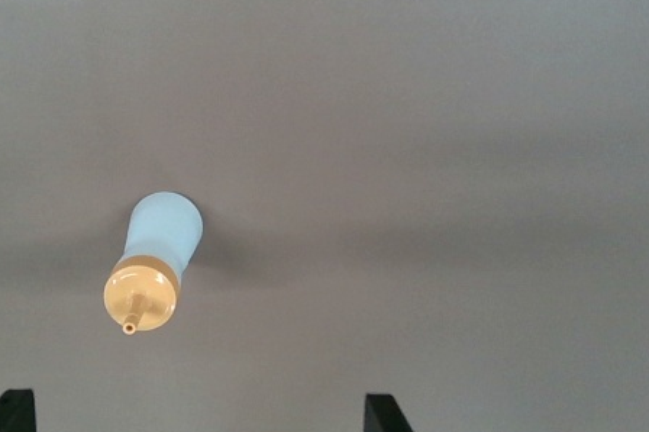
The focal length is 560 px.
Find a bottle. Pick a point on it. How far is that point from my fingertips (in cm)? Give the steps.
Where the fingertips would meet: at (204, 405), depth ≈ 16.4 cm
Bottle: at (165, 228), depth ≈ 47.3 cm
Ahead = object depth − fingertip depth = 47.3 − 16.4 = 30.9 cm
Right of the fingertips ≈ -5.2 cm
Down from the fingertips ≈ -3.7 cm
Straight-line distance = √(ahead² + right² + down²) = √(30.9² + (-5.2)² + (-3.7)²) = 31.6 cm
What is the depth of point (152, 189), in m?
0.54
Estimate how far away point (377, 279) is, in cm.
57.0
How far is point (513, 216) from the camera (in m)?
0.55
